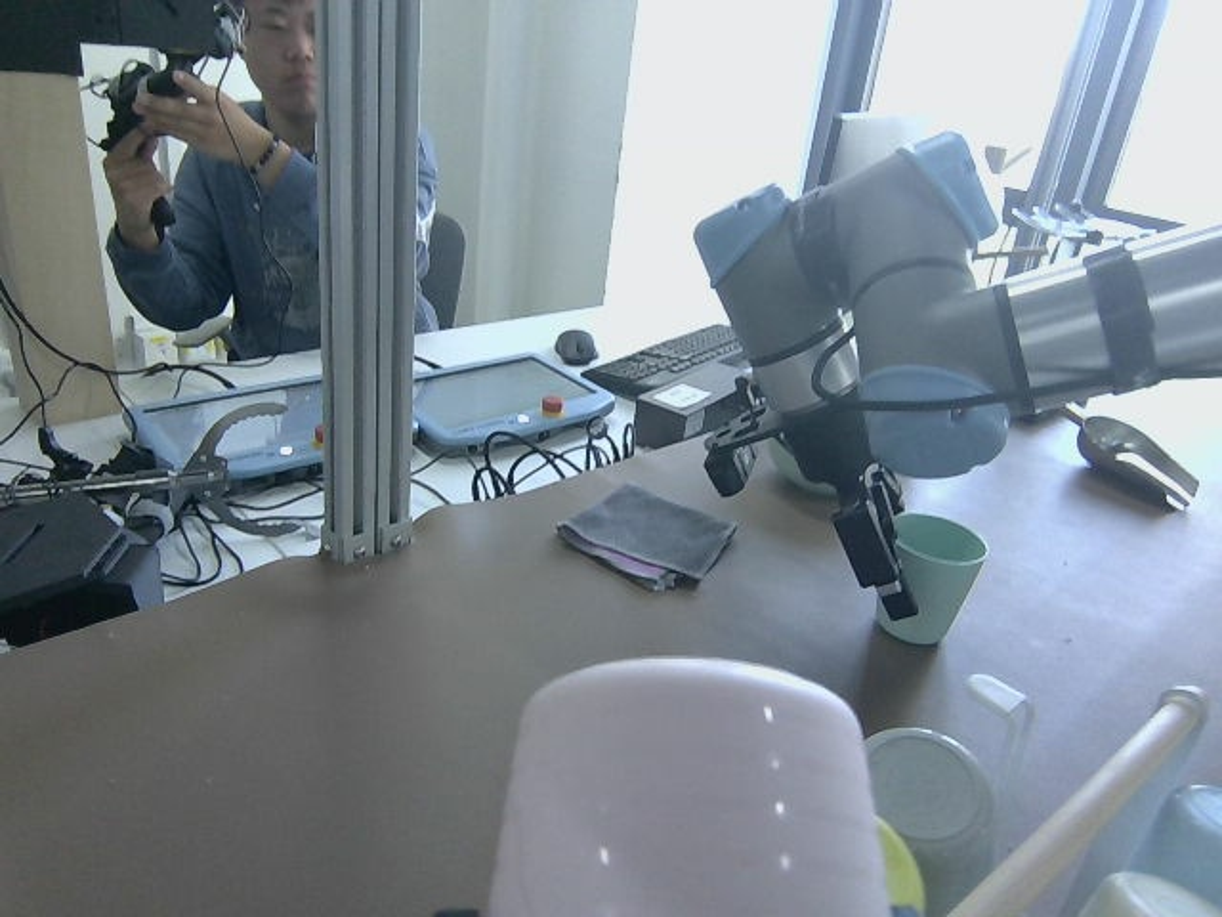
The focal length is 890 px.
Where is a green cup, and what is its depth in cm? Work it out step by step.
Pixel: (940, 553)
Endpoints: (919, 642), (944, 519)
Size in pixels = sqrt((944 - 919)^2 + (642 - 519)^2) = 126 px
Real size: about 10.2 cm
Distance from the camera = focal length * real size / size in pixels = 890 * 10.2 / 126 = 72.0 cm
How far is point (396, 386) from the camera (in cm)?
68.0
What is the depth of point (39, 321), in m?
1.052
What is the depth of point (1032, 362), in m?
0.478
